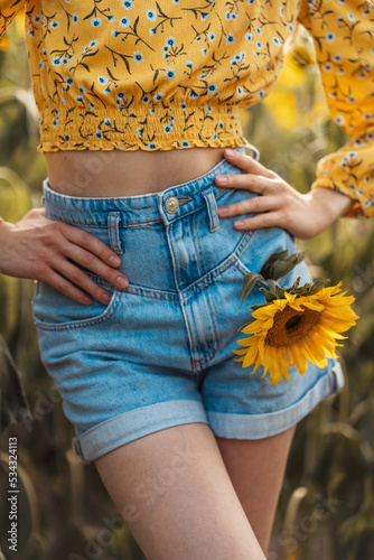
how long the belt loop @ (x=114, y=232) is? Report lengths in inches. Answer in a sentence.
I'd put the belt loop @ (x=114, y=232) at 2.1 inches.
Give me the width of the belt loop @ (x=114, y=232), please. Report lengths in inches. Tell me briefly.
0.5 inches wide.
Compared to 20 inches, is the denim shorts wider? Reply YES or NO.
NO.
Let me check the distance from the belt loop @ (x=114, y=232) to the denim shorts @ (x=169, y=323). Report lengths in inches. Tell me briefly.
Roughly 5.3 inches in a straight line.
